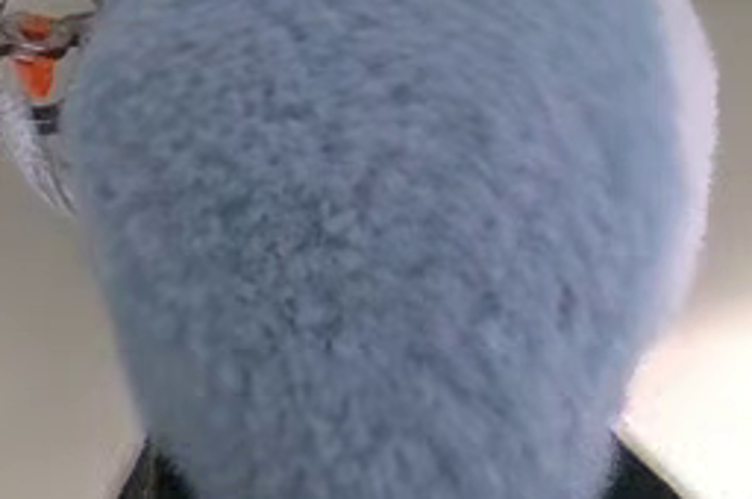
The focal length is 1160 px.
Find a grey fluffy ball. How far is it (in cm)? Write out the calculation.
Position in the image: (386, 183)
Opposite edges: (84, 229), (623, 397)
Span in pixels = √((623 - 84)² + (397 - 229)²) = 565 px
Real span ≈ 3.2 cm
Distance from the camera = focal length × real span / span in pixels = 1160 × 3.2 / 565 = 6.6 cm
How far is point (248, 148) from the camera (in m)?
0.064
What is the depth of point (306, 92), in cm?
6.3
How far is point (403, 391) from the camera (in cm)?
6.0
